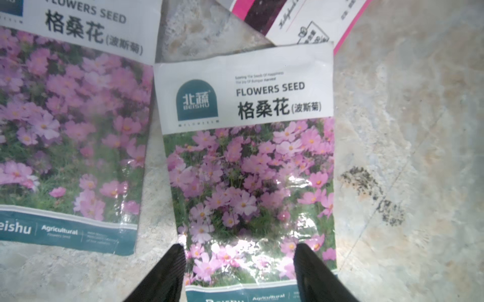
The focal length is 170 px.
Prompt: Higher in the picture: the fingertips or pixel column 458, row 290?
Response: the fingertips

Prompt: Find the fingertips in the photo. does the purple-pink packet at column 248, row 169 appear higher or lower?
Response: higher

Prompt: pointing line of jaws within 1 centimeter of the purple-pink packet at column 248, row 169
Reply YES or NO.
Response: NO

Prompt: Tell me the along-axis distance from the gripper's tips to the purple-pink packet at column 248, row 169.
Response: approx. 0.038 meters

